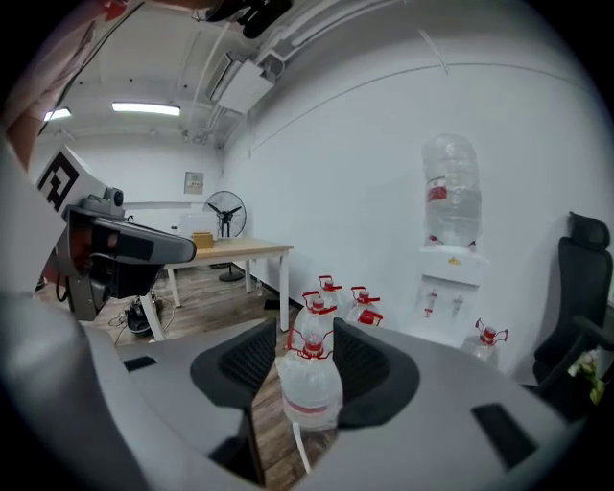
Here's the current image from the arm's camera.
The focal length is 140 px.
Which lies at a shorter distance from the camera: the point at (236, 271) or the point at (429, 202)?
Looking at the point at (236, 271) and the point at (429, 202), the camera sits closer to the point at (429, 202).
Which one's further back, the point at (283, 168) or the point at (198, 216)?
Between the point at (283, 168) and the point at (198, 216), the object deeper in the scene is the point at (283, 168).
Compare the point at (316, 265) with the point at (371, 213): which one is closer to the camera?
Between the point at (371, 213) and the point at (316, 265), the nearer to the camera turns out to be the point at (371, 213).
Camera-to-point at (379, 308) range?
The point at (379, 308) sits 85.8 cm from the camera.
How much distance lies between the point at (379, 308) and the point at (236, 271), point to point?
The segment joining the point at (379, 308) and the point at (236, 271) has a length of 229.7 cm.
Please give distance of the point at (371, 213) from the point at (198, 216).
A string stretched from the point at (371, 213) to the point at (198, 216) would measure 126.6 cm.
